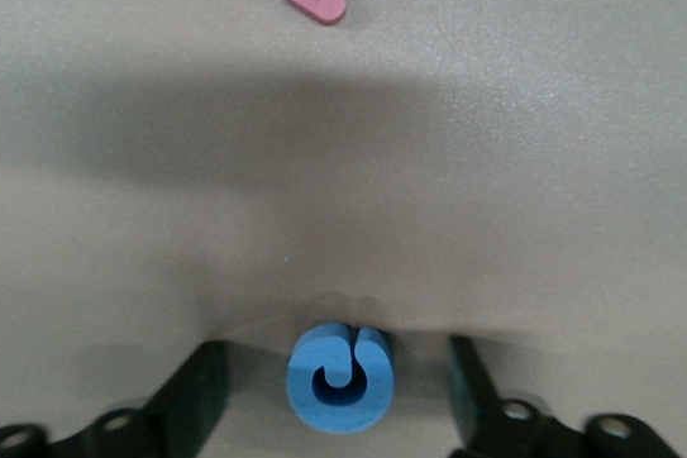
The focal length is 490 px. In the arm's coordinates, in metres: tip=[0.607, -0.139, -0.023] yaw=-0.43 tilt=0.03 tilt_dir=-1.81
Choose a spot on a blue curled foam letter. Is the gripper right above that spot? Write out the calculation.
Blue curled foam letter: at (340, 380)
Where the gripper would land: (336, 353)
Gap right in the image ≈ 0.002 m
Gap up in the image ≈ 0.004 m
Image right, in the arm's axes = (cos(yaw), sin(yaw)) = (cos(-0.43), sin(-0.43)) = (0.909, -0.417)
Image up, in the arm's axes = (-sin(yaw), cos(yaw)) = (0.417, 0.909)
Move = gap right × image right + gap up × image up = 0.002 × (0.909, -0.417) + 0.004 × (0.417, 0.909) = (0.003, 0.003) m
Target = tip + move = (0.607, -0.139) + (0.003, 0.003) = (0.610, -0.136) m
Distance to move = √(0.003² + 0.003²) = 0.004 m
Lined up (within 0.02 m)? 0.004 < 0.02, so yes
